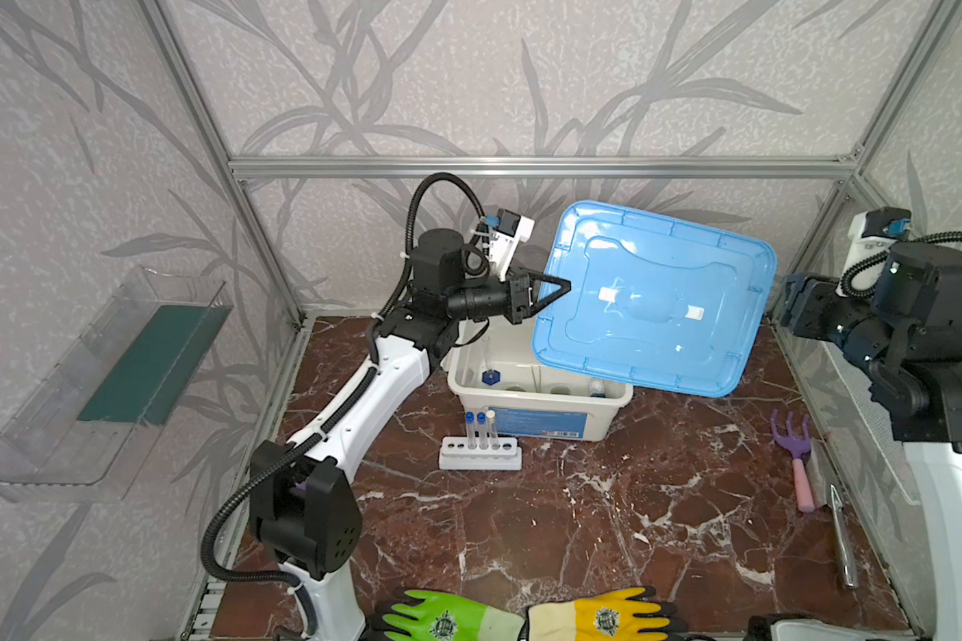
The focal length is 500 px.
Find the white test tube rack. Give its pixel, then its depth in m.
(458, 454), 0.967 m
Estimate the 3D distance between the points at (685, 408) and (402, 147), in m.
0.778
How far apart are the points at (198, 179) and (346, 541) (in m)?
0.766
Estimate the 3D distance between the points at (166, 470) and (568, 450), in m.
0.711
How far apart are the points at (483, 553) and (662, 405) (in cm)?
49.0
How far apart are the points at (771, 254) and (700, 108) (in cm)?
34.8
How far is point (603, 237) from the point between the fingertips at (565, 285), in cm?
8.5
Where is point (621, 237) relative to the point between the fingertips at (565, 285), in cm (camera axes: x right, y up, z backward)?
7.8, 6.6, 1.4
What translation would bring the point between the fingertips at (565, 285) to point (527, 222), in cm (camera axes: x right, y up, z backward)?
-5.7, 7.6, 5.9
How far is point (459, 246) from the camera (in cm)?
62.0
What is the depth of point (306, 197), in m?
1.043
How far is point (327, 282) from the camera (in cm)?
121.8
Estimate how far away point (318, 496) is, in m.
0.464
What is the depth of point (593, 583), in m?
0.848
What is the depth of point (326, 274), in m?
1.197
